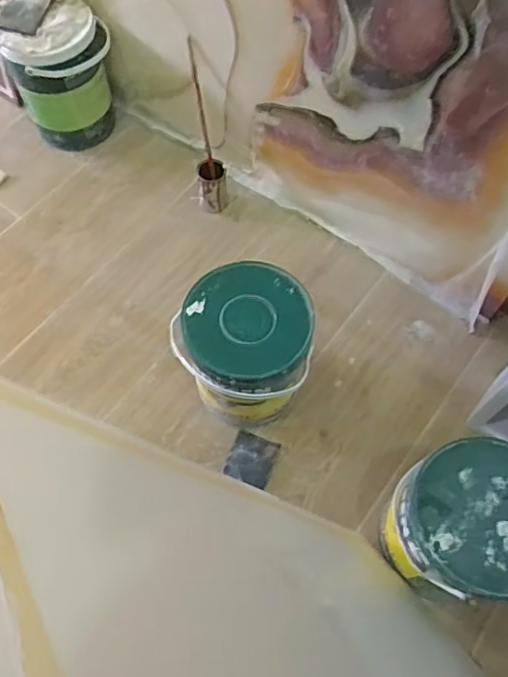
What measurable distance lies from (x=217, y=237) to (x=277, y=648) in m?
0.76

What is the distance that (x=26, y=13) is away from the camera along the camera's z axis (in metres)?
0.95

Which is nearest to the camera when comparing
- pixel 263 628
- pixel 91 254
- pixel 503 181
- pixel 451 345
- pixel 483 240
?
pixel 263 628

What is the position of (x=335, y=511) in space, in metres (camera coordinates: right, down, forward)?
(0.119, 0.251, 0.815)

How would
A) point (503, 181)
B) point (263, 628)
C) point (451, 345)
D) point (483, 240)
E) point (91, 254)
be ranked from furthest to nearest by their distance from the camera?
point (91, 254)
point (451, 345)
point (483, 240)
point (503, 181)
point (263, 628)

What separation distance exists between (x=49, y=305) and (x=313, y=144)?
0.52 meters

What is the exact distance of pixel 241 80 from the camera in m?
0.89

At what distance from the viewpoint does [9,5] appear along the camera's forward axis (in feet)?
3.12

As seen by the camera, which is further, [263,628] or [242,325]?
[242,325]

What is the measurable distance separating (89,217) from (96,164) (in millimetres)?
133

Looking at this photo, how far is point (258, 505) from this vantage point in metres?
0.48

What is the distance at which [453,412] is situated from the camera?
2.931ft

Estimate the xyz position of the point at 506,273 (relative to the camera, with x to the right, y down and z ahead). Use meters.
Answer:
(0.363, -0.093, 0.814)

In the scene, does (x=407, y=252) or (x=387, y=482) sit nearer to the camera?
(x=387, y=482)

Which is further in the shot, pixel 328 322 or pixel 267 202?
pixel 267 202

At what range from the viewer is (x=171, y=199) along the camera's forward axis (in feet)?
3.56

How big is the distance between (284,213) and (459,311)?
360 millimetres

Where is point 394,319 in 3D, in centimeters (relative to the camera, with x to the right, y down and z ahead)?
(23.9, -3.2, 96.0)

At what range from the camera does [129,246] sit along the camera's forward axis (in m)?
1.03

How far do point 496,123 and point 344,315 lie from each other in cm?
38.3

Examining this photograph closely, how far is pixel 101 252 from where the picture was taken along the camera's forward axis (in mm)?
1024

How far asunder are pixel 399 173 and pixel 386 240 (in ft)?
0.48

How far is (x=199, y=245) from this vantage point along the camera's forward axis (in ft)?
3.38
